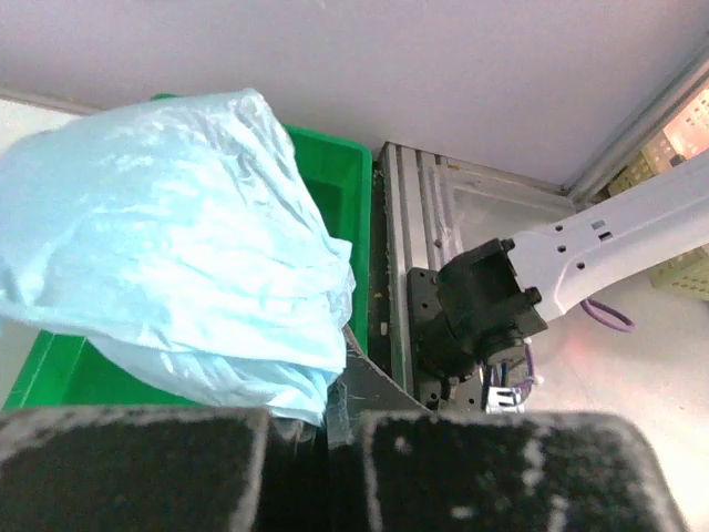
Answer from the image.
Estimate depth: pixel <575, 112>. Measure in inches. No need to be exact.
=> 25 in
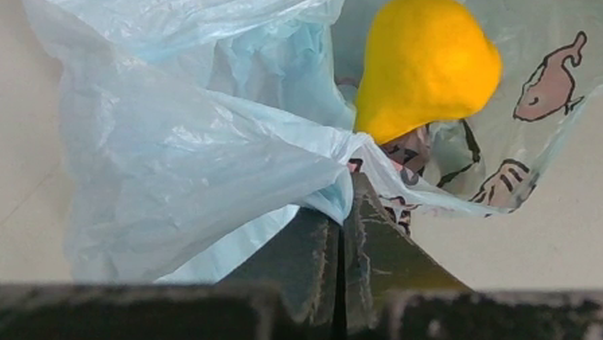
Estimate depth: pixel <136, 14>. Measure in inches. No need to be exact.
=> 8 in
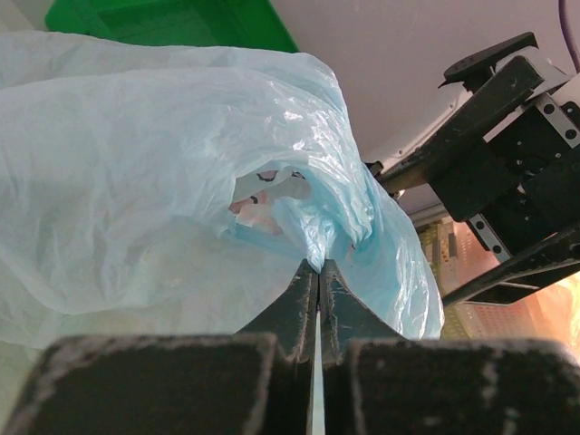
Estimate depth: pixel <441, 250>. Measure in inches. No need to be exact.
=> 32 in
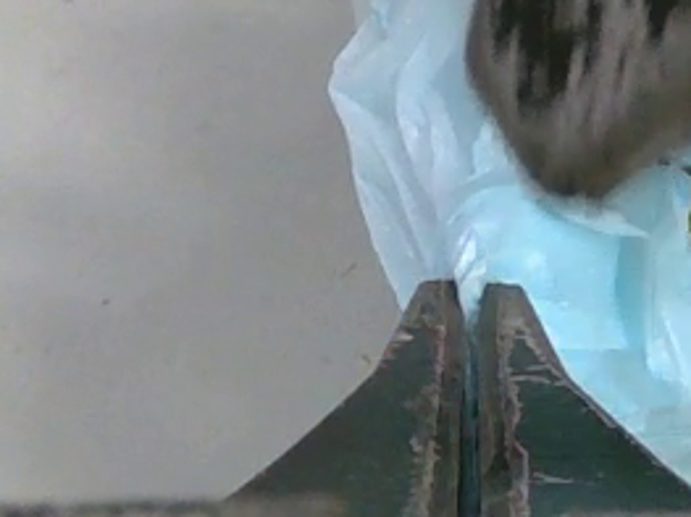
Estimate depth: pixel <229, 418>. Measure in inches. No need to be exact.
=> 18 in
